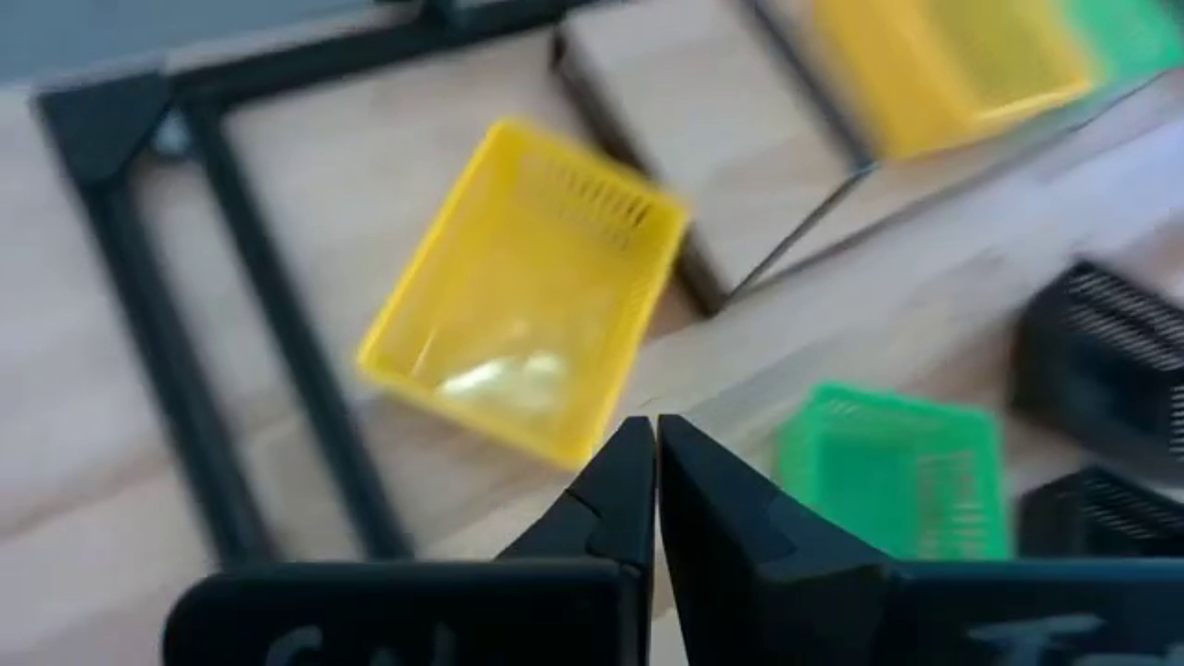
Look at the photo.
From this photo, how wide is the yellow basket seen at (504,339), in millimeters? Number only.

112

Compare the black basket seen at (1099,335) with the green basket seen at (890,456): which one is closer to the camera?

green basket

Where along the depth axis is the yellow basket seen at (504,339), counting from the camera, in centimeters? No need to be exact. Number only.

33

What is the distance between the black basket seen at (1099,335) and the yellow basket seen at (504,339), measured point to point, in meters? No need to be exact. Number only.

0.43

